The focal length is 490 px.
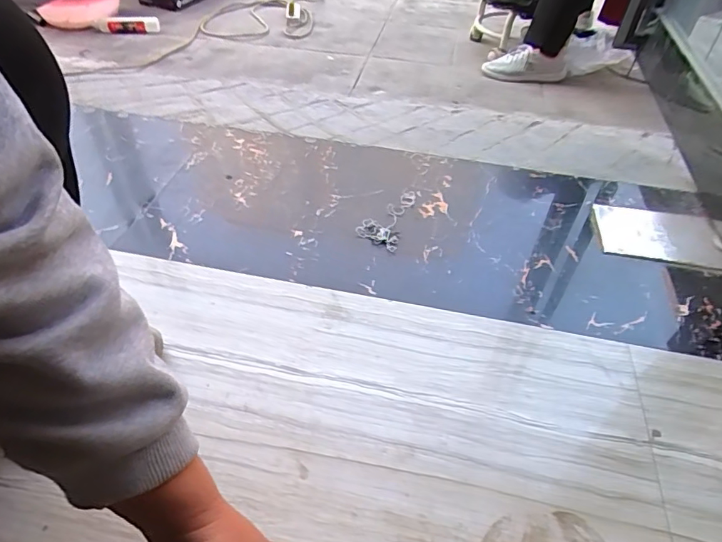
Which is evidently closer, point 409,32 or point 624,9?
point 624,9

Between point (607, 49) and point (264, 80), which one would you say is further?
point (607, 49)

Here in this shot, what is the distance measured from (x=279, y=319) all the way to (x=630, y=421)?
17.38 inches

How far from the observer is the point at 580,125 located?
1.281 meters

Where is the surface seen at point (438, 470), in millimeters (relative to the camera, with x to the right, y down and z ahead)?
(82, 210, 513)

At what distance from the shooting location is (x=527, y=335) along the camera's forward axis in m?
0.635

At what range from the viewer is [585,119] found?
4.335 ft

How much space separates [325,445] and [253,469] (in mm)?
79

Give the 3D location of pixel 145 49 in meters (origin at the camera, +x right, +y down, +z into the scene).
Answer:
(-0.709, -0.730, 1.598)

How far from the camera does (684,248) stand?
77.1 centimetres

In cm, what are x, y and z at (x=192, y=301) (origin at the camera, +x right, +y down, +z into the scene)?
(-23.0, 4.2, 66.1)

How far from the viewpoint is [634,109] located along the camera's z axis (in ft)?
4.439

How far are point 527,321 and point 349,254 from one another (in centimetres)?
27.2

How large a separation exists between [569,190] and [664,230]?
0.541 ft

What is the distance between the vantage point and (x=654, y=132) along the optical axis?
1265 millimetres

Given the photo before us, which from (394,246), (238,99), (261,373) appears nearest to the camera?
(261,373)

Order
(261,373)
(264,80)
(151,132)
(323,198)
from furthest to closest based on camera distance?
(264,80)
(151,132)
(323,198)
(261,373)

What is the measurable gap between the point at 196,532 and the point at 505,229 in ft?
2.067

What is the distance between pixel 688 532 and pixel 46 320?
584 millimetres

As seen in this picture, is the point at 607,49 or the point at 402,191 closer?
the point at 402,191

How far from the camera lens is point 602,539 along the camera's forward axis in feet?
1.538

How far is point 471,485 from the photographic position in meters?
0.502

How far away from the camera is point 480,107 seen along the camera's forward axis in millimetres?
1383
